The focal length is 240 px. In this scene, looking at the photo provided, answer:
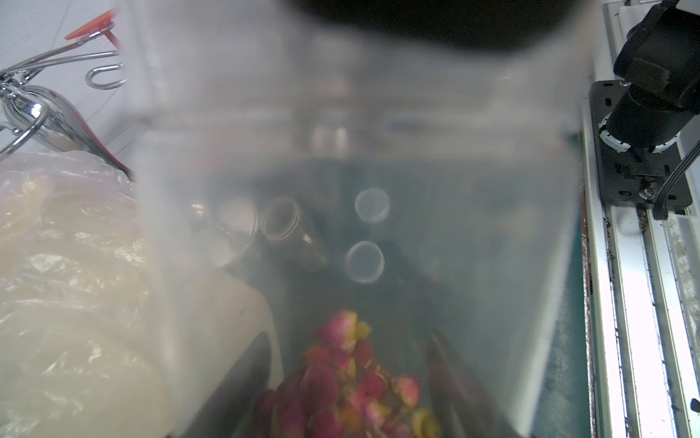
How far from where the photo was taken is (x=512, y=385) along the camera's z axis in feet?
0.81

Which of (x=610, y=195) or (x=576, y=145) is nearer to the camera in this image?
(x=610, y=195)

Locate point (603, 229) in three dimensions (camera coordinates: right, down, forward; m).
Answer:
(0.294, 0.019, 0.279)

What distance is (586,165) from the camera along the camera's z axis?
0.32 m

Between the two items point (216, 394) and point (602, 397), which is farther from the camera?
point (602, 397)

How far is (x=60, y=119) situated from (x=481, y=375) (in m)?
0.50

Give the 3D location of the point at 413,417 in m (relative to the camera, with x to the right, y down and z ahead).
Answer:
(0.022, 0.062, 0.079)

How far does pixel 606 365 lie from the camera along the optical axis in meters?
0.23

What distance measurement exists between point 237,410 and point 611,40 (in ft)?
2.15

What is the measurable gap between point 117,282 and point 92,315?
1.5 centimetres

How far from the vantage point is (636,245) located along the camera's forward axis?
263mm

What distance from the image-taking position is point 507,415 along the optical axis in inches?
9.25

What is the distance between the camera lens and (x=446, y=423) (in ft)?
0.25

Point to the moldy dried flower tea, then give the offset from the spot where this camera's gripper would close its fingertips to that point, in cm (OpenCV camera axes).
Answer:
(341, 386), offset (-0.1, -0.8, -3.2)

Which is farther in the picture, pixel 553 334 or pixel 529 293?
pixel 529 293

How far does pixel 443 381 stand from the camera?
7.9cm

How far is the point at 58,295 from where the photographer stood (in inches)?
4.24

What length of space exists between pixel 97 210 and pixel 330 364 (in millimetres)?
151
